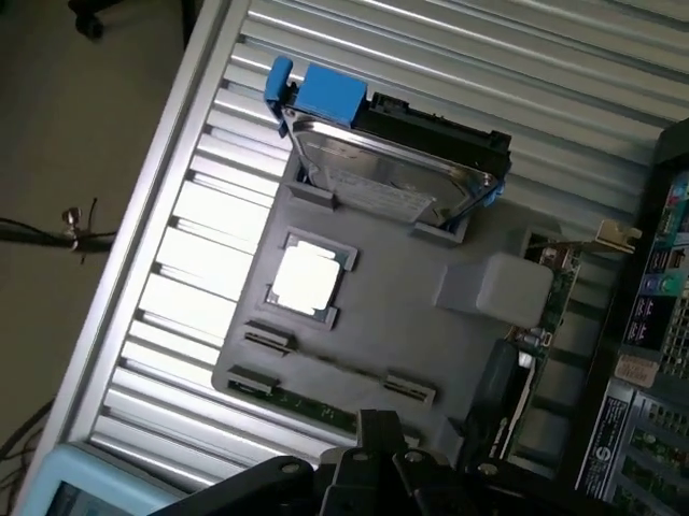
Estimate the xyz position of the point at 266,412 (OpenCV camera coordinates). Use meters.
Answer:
(-0.060, 0.116, 0.329)

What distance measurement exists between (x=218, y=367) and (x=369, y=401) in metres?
0.119

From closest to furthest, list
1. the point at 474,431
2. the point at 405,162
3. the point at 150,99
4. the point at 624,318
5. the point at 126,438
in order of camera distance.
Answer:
the point at 405,162 < the point at 474,431 < the point at 624,318 < the point at 126,438 < the point at 150,99

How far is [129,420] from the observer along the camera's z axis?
13.17 inches

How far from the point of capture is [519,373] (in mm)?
245

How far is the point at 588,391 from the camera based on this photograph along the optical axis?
1.007 feet

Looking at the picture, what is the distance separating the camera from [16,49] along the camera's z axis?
1.265 meters

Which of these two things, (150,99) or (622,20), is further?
(150,99)

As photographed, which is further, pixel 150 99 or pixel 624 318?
pixel 150 99

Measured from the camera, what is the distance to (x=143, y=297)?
13.27 inches

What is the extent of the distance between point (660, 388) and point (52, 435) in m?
0.435

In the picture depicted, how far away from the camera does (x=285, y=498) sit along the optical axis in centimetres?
9.7

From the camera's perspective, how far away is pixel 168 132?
34.3 cm

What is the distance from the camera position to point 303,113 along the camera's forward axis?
0.181 metres

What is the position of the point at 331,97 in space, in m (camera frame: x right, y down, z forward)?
(-0.005, -0.069, 0.176)

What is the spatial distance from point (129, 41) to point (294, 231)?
1.275 m

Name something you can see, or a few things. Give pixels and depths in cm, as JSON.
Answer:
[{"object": "thin green circuit-board stick", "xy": [307, 404], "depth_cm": 31.2}, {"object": "grey plastic parts tray", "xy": [415, 334], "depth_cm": 32.1}]

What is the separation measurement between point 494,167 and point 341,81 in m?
0.073
